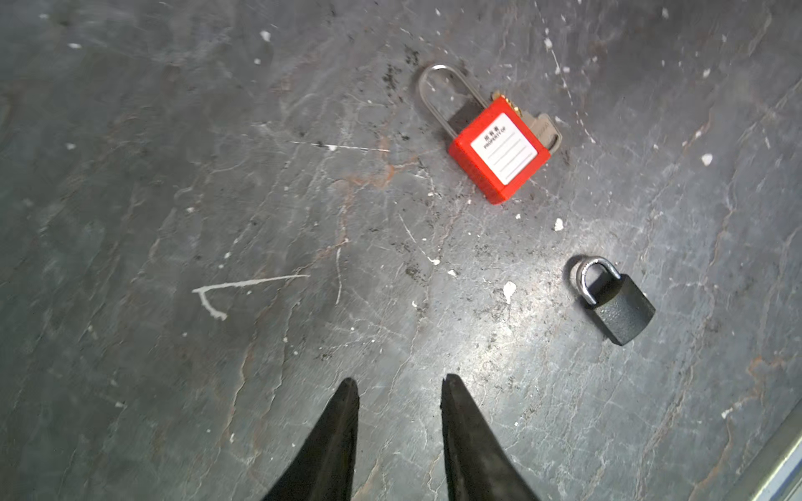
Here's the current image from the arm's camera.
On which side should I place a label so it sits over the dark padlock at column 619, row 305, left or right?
right
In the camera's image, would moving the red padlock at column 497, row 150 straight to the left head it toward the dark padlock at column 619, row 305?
no
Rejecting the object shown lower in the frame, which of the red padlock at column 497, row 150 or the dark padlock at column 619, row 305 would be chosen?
the red padlock
